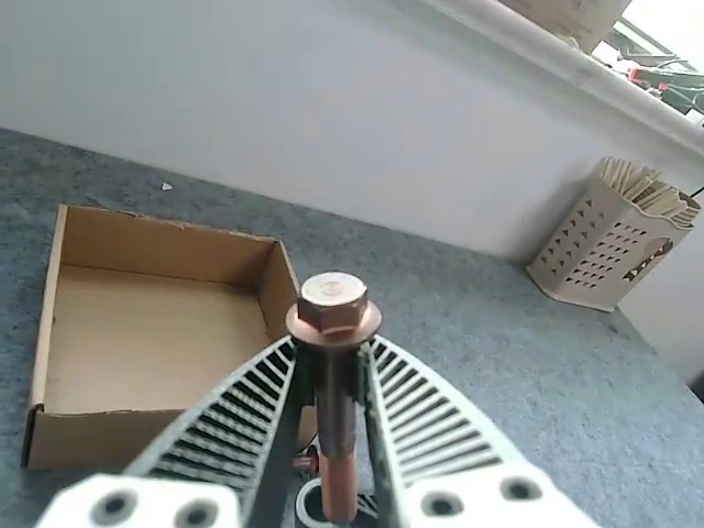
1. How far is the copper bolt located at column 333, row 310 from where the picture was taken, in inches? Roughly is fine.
That's 4 in.
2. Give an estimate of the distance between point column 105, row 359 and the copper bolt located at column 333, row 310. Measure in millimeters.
Around 235 mm, point to point.
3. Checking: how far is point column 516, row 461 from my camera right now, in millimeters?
About 82 mm from the camera.
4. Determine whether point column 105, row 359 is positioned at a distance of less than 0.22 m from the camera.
no
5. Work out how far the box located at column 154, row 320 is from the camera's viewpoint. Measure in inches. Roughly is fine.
The camera is 13 in from the box located at column 154, row 320.
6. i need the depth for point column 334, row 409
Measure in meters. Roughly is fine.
0.12 m from the camera.
